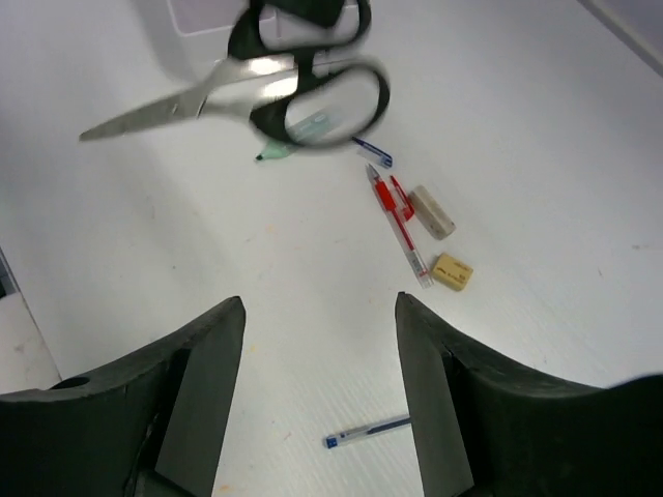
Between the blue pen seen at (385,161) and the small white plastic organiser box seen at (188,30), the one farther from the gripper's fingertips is the small white plastic organiser box.
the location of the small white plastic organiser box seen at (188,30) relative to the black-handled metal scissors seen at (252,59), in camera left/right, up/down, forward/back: 11.2 centimeters left, 14.6 centimeters up and 24.9 centimeters forward
